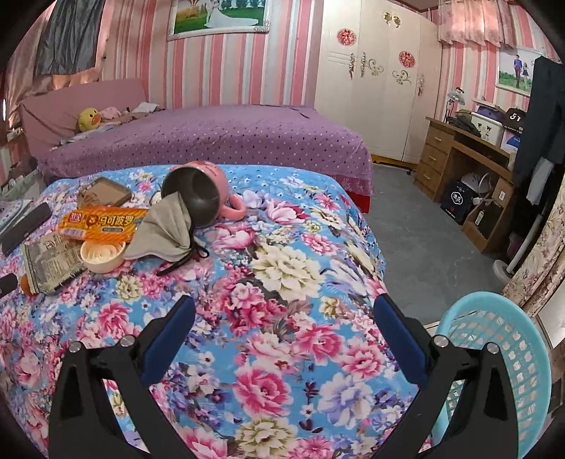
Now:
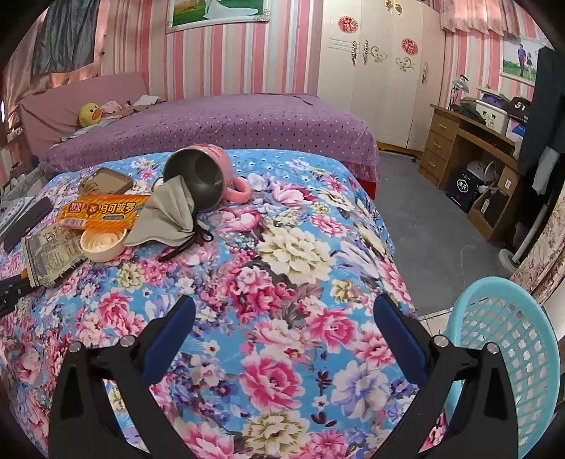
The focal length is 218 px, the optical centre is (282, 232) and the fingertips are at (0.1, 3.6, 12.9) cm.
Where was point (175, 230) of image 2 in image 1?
[173, 246]
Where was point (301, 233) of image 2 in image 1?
[292, 252]
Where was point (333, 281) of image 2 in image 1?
[322, 298]
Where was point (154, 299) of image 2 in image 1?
[153, 311]
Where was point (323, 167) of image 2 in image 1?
[317, 185]
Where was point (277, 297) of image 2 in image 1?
[268, 312]
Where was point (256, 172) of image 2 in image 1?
[252, 189]
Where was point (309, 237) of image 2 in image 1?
[300, 255]
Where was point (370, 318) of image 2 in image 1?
[357, 333]
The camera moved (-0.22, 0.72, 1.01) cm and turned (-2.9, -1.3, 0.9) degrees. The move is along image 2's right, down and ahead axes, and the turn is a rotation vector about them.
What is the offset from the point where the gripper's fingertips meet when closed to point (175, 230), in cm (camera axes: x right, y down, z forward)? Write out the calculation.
Match in image 1: (173, 246)
Lens distortion: small
With the camera's turn undone = (173, 246) rotated by (2.9, 1.3, -0.9) degrees = (179, 237)
Parallax in y = 237 − 230 = 7 px, too small to triangulate
Estimated depth ≈ 18.7 cm
Right of the camera ≈ -10.1 cm
Down from the camera ≈ -0.2 cm
Offset = (right, down, depth) − fingertips = (-10.1, -0.2, 18.7) − (0.1, 3.6, 12.9) = (-10.2, -3.8, 5.8) cm
Between the fingers? no
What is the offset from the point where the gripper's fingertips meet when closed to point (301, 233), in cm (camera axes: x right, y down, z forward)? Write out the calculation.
Match in image 1: (292, 252)
Lens distortion: small
With the camera's turn undone = (292, 252) rotated by (2.9, 1.3, -0.9) degrees = (297, 241)
Parallax in y = 241 − 233 = 8 px, too small to triangulate
Estimated depth ≈ 20.7 cm
Right of the camera = (x − centre x) × depth ÷ focal length = (301 − 282) × 20.7 ÷ 218 = 1.8 cm
Down from the camera = (y − centre y) × depth ÷ focal length = (233 − 232) × 20.7 ÷ 218 = 0.1 cm
Offset = (right, down, depth) − fingertips = (1.8, 0.1, 20.7) − (0.1, 3.6, 12.9) = (1.7, -3.5, 7.8) cm
Between the fingers? no
